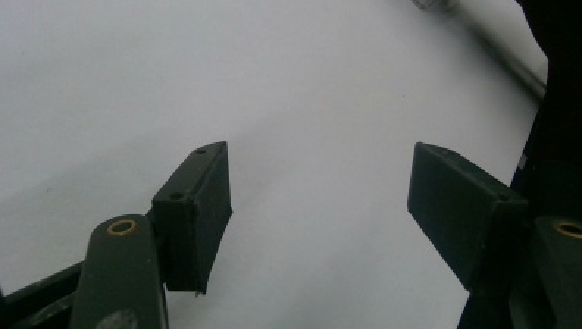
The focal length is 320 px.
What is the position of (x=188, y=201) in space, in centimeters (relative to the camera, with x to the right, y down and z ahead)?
(-2.2, 0.8, 6.8)

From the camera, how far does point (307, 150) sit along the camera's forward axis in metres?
0.186

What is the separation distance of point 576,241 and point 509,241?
12 millimetres

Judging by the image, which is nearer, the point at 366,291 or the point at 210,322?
the point at 210,322

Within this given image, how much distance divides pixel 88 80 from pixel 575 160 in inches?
16.10

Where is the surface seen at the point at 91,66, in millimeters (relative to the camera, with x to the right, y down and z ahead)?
(-96, -47, 150)

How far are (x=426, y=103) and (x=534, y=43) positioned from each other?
0.932 feet

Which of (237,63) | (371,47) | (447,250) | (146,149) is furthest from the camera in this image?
(371,47)

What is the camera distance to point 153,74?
16.2cm

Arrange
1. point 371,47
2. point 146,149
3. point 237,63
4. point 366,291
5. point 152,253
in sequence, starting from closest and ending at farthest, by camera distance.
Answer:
point 152,253 → point 146,149 → point 366,291 → point 237,63 → point 371,47

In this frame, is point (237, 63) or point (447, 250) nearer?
point (447, 250)

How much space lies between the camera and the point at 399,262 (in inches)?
7.18

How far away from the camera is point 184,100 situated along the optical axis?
164 mm

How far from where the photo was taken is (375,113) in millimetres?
225

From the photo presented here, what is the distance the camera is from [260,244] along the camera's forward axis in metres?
0.152

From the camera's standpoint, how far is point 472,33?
1.147ft

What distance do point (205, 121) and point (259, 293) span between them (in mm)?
89

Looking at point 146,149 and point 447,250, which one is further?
point 146,149

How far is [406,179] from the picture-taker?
212 millimetres

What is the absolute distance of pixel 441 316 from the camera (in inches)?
7.10

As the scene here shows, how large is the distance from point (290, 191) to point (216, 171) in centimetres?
8.6

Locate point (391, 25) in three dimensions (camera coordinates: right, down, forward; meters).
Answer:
(0.090, -0.124, 0.283)

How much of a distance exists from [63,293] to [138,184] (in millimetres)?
84
